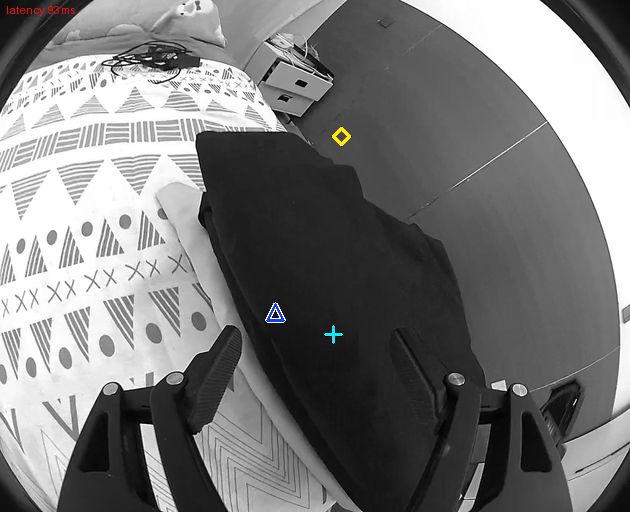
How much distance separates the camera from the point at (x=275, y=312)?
Approximately 14.7 cm
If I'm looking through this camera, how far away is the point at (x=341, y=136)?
Approximately 117.9 cm
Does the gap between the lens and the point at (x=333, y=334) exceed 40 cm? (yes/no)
No
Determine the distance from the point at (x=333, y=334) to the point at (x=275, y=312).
Approximately 3.9 cm
